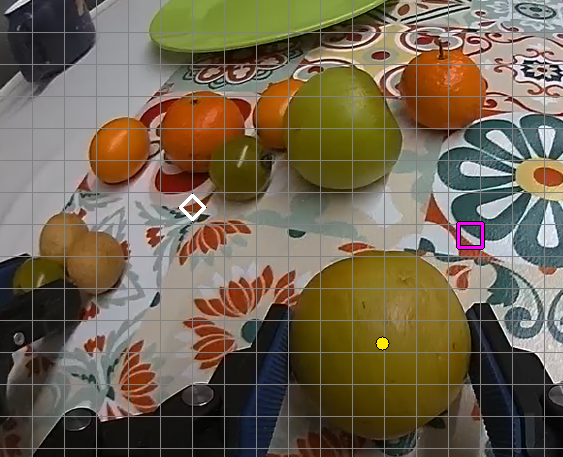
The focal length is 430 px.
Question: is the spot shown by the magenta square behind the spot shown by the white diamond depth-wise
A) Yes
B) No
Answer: B) No

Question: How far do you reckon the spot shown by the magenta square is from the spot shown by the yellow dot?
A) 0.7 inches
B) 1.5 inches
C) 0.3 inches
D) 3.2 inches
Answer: D) 3.2 inches

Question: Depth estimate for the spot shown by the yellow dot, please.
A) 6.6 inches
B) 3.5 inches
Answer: B) 3.5 inches

